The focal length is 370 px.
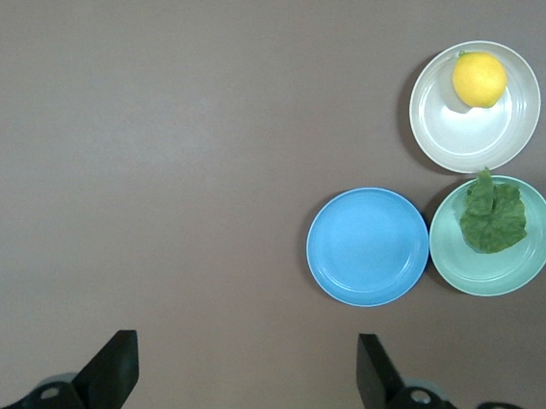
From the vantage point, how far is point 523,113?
0.580 m

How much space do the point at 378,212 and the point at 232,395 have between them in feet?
1.377

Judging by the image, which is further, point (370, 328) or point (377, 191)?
point (370, 328)

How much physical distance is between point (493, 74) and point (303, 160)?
11.67 inches

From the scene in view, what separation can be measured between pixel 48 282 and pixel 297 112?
1.718 feet

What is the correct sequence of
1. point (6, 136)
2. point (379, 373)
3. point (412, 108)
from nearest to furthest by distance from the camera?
point (379, 373)
point (412, 108)
point (6, 136)

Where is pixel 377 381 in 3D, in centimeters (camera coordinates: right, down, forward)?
(3.4, 5.8, 12.1)

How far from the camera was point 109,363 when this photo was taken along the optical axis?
0.122 meters

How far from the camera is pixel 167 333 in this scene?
0.657 m

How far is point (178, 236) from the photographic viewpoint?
2.081ft

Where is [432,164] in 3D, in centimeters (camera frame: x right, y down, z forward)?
(26.0, -6.6, 60.8)

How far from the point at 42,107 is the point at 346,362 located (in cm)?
67.5

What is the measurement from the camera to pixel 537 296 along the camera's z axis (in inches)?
24.78

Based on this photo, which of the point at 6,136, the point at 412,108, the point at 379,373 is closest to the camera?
the point at 379,373

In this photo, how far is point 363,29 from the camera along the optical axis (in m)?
0.584

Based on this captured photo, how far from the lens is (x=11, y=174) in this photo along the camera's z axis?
24.73 inches

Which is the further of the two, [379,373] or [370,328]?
[370,328]

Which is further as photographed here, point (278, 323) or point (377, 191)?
point (278, 323)

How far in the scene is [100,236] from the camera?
63.8 cm

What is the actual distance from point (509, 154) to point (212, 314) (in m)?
0.555

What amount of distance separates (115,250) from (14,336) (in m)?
0.254

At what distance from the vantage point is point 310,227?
2.062 feet

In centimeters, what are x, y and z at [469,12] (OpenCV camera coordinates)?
(30.3, -29.7, 57.7)
